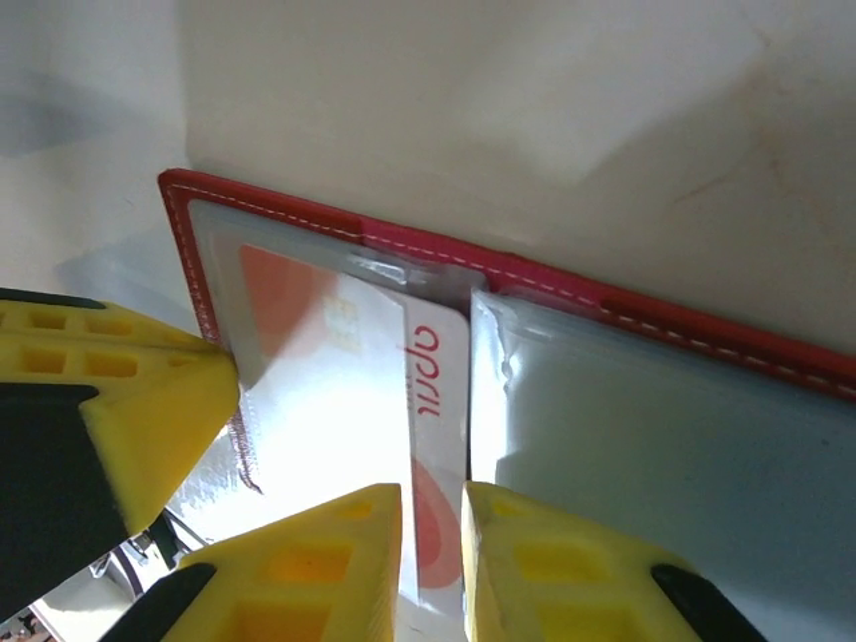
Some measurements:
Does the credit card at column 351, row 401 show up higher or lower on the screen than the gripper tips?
higher
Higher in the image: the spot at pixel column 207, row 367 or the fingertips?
the spot at pixel column 207, row 367
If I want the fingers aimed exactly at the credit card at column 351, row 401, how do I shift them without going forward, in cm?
left by 1.8 cm / up by 0.5 cm
